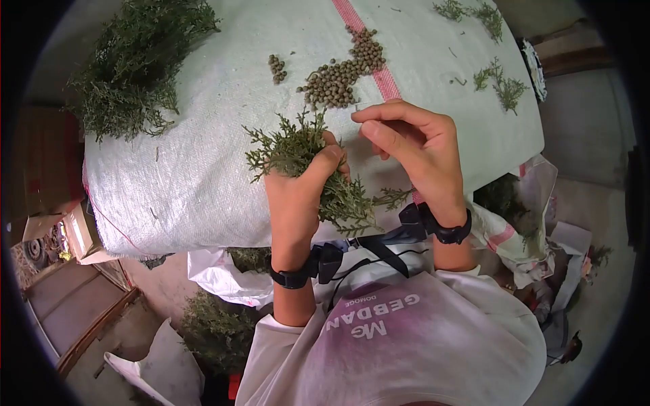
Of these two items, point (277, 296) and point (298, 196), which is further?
point (277, 296)

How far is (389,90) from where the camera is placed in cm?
25.2

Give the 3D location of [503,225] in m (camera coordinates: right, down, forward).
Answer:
(0.377, 0.056, 0.316)

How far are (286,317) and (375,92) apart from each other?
365 millimetres

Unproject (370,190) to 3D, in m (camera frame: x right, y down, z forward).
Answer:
(0.061, -0.011, 0.274)

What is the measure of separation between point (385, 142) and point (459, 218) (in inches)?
4.93

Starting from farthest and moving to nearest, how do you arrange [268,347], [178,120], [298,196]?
[268,347] > [178,120] > [298,196]

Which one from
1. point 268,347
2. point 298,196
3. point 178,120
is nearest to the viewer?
point 298,196

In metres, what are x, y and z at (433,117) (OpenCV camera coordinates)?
(0.101, -0.075, 0.164)

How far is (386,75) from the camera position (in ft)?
0.814

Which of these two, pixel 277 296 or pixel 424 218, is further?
pixel 277 296

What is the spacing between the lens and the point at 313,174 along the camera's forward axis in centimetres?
17.5

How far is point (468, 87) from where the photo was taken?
258 millimetres

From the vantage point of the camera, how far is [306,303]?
1.010ft

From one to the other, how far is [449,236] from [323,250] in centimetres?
16.3

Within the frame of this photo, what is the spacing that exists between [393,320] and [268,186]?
230 millimetres

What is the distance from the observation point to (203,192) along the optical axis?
0.252 meters

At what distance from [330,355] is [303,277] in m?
0.112

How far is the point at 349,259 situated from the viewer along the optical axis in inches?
14.47

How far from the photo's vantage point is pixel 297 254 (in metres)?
0.238

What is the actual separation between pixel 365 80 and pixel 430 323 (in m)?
0.330

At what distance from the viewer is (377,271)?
1.229 feet
